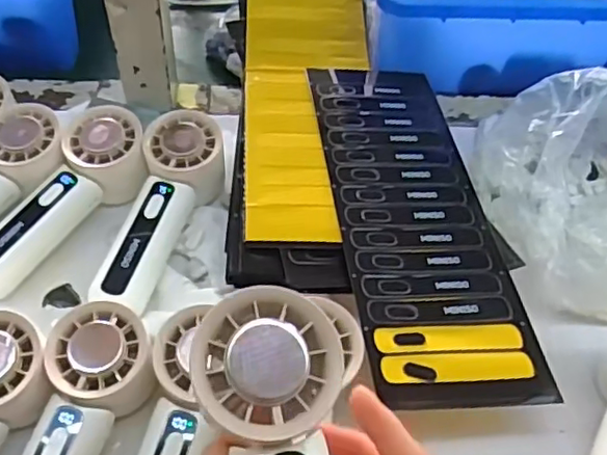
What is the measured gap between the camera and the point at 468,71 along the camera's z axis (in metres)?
0.595

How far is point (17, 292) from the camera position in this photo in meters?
0.432

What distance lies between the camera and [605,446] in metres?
0.374

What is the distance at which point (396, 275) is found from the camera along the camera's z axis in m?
0.420

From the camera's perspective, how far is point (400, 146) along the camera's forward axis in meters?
0.508

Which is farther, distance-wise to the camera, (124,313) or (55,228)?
(55,228)

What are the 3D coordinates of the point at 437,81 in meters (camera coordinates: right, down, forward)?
(0.123, -0.135, 0.598)

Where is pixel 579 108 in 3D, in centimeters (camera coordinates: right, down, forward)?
(19.3, -8.3, 45.9)

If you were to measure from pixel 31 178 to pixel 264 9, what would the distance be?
0.905ft

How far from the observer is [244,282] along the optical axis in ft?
1.352

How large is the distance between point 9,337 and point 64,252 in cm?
11.0

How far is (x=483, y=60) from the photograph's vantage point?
58.5cm

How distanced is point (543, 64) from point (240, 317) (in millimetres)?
459

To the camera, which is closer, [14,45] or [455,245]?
[455,245]

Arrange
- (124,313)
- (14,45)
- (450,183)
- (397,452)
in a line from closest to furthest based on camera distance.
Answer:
(397,452), (124,313), (450,183), (14,45)

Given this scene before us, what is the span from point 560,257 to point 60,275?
0.344m

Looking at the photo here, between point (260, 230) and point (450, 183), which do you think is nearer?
point (260, 230)

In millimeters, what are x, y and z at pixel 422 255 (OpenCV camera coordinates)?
(80, 19, 436)

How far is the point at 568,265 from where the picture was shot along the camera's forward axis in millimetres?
435

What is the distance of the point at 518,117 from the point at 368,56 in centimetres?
16.4

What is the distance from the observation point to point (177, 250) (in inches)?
17.96

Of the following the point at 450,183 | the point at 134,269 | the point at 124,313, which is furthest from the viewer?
the point at 450,183

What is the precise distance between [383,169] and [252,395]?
11.12 inches
